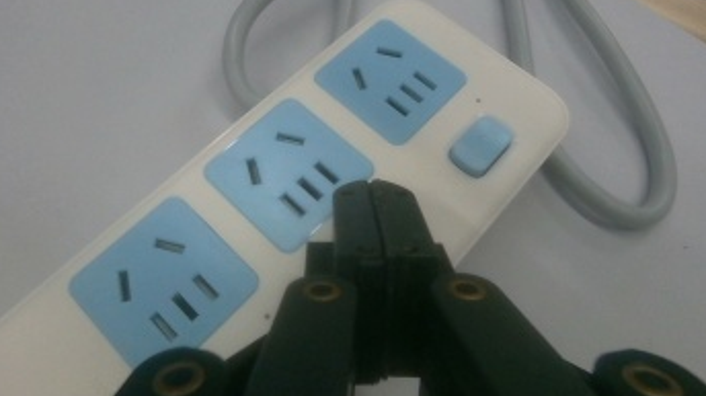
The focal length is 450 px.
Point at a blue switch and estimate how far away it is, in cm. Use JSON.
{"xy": [481, 146], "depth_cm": 12.3}
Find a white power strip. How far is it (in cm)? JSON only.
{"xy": [234, 241], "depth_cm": 11.1}
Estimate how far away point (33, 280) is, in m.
0.14
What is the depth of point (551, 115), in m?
0.13
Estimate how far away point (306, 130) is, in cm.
12.4
